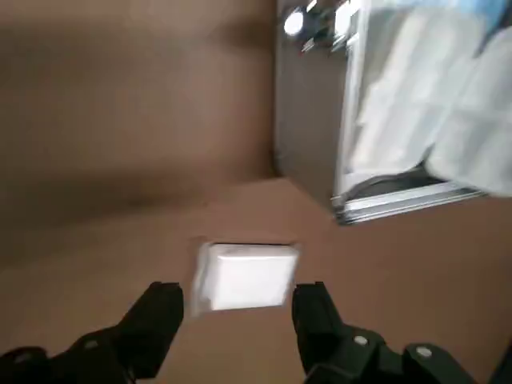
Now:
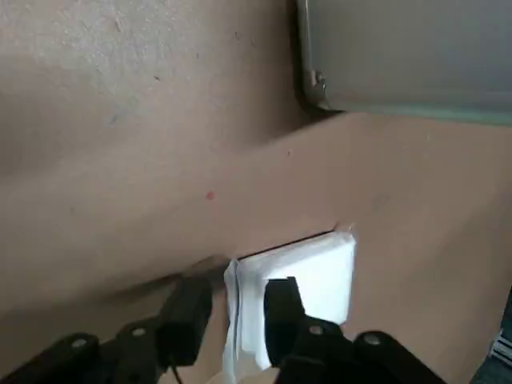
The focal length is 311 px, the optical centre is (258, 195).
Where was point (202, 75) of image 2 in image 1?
[212, 145]
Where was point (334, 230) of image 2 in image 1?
[288, 244]
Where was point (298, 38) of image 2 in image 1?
[275, 130]
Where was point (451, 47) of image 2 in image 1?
[313, 172]
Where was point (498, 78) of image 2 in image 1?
[323, 194]
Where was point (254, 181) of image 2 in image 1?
[233, 202]
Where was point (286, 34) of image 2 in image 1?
[268, 127]
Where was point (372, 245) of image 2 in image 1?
[321, 264]
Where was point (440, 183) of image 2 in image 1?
[399, 237]
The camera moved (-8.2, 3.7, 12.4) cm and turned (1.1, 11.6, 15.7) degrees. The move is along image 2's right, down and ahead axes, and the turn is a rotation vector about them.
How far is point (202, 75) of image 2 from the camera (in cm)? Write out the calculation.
In image 1: (212, 145)
Lens distortion: small
Without the rotation = (212, 145) rotated by (-1.1, -11.6, -15.7) degrees = (134, 172)
Parallax in y = 172 - 75 = 97 px
Pixels from centre = 172 - 195 = -23 px
Depth = (focal length · move down - pixels from centre · move ahead) / parallax = (311 · 3.7 - (-23) · 12.4) / 97 = (1150.7 - (-285.2)) / 97 = 1435.9 / 97 = 14.8 cm
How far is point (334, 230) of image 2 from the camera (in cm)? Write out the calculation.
In image 1: (288, 244)
Lens distortion: small
Without the rotation = (288, 244) rotated by (-1.1, -11.6, -15.7) degrees = (239, 249)
Parallax in x = 239 - 334 = -95 px
Pixels from centre = 239 - 258 = -19 px
Depth = (focal length · move right - pixels from centre · move ahead) / parallax = (311 · (-8.2) - (-19) · 12.4) / (-95) = (-2550.2 - (-235.6)) / (-95) = -2314.6 / (-95) = 24.4 cm
